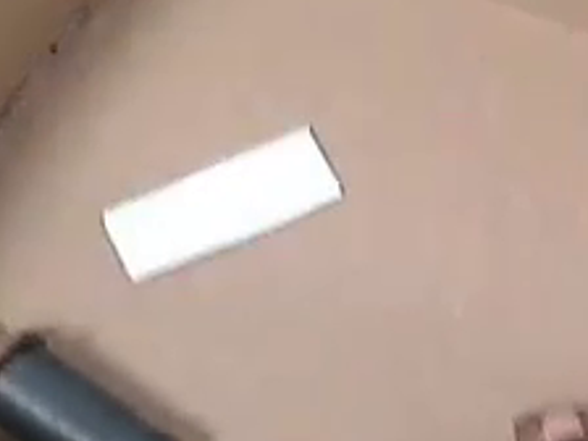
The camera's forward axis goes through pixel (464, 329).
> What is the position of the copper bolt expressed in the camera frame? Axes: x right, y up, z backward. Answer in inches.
(-2.9, -0.7, -9.0)
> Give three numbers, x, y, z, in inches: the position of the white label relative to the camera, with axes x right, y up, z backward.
(-2.1, 1.1, -10.5)
